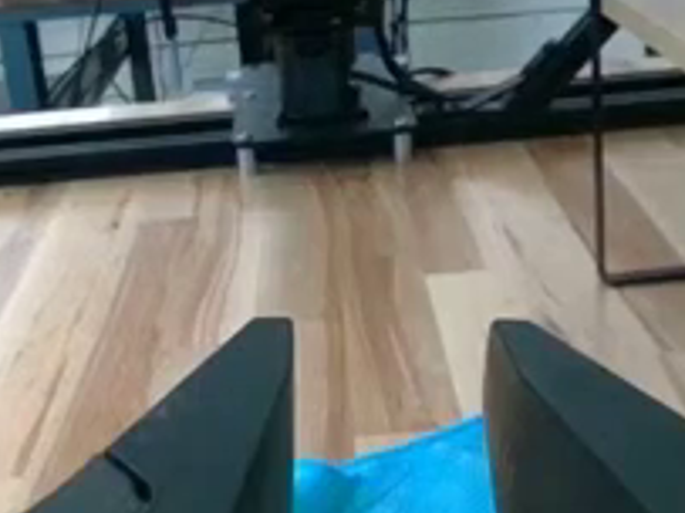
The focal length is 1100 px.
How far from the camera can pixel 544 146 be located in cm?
74.7

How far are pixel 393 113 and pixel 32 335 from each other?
316 millimetres

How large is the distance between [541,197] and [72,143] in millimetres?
352

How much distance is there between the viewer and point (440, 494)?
1.283 feet

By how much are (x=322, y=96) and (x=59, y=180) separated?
19.6 centimetres

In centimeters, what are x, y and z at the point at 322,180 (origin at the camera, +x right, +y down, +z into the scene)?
(-1.4, -5.1, 72.6)

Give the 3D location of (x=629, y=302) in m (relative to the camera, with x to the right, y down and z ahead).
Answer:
(0.138, 0.021, 0.534)

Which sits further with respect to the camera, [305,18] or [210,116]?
[210,116]

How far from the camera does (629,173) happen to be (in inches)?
27.03

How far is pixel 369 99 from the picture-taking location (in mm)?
772

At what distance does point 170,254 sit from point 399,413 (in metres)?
0.22

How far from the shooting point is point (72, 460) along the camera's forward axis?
17.54 inches

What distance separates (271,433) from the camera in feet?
0.27

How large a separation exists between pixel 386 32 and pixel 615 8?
29.5 cm

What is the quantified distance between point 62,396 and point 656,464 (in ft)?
1.45

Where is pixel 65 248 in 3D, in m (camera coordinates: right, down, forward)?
(-0.165, -0.006, 0.648)

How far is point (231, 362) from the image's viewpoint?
94mm

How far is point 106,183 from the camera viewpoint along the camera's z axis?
753 mm

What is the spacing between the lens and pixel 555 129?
0.77 m
